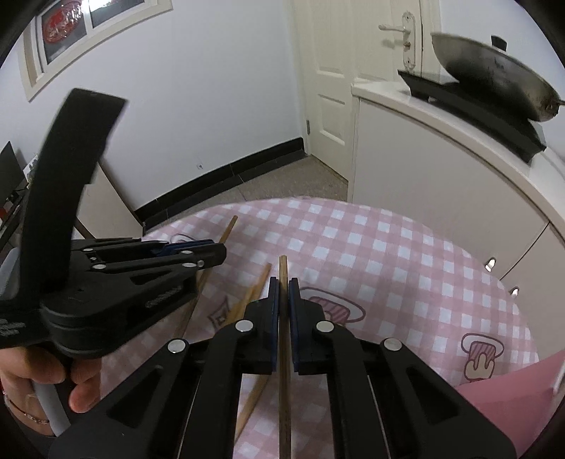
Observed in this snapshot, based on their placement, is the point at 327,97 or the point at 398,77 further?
the point at 327,97

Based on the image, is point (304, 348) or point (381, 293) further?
point (381, 293)

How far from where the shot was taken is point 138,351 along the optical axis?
0.462ft

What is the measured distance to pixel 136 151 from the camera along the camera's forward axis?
42.65 inches

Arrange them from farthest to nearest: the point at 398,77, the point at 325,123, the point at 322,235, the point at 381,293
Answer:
the point at 325,123 > the point at 398,77 > the point at 322,235 > the point at 381,293

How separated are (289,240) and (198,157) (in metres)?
1.359

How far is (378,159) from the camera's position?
375 millimetres

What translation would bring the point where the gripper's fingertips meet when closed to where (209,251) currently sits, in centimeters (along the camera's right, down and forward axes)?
(-5.5, -2.0, 2.9)

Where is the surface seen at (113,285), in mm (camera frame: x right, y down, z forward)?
(-64, 21, 63)

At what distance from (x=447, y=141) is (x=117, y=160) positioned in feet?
5.056

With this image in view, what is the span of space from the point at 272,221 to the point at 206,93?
125.5cm

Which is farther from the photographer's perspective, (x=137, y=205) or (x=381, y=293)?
(x=137, y=205)

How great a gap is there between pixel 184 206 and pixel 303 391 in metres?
1.501

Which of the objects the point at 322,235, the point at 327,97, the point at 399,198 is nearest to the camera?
the point at 322,235

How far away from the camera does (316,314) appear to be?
0.302 ft

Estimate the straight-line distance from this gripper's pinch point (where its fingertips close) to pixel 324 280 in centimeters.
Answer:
5.2

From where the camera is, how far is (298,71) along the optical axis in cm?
115.6

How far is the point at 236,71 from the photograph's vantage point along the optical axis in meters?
1.049

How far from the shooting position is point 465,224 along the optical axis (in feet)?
0.800

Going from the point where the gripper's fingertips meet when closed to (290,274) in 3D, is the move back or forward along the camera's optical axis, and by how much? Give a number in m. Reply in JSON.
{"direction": "forward", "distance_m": 0.048}

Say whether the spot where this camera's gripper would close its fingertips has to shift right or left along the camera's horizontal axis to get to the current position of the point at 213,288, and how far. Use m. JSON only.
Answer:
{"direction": "left", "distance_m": 0.059}

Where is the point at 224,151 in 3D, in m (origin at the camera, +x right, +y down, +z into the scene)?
(-0.388, -0.539, 1.391)

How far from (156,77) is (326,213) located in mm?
1298

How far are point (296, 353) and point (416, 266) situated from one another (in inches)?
5.67

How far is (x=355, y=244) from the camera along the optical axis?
0.187 metres

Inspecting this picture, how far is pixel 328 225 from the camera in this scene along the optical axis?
20.6 cm

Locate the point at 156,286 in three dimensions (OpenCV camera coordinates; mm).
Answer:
(-53, 24, 80)
